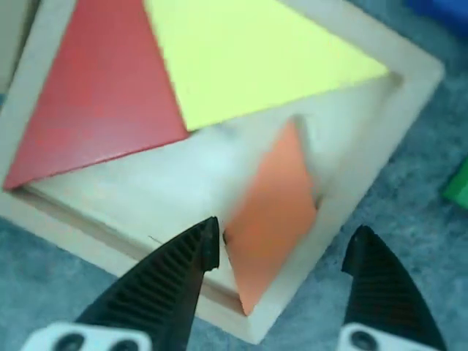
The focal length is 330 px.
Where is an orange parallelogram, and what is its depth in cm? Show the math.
Pixel: (275, 219)
Opposite edges: (240, 196), (305, 236)
Span in the image = sqrt((305 - 240)^2 + (236 - 196)^2) = 76 px
True span ≈ 3.1 cm
Depth = focal length * true span / span in the image = 330 * 3.1 / 76 = 13.5 cm
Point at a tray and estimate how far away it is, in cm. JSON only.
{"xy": [409, 95], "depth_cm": 11.7}
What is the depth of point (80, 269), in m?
0.141
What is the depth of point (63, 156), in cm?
13.1
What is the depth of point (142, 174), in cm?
13.4
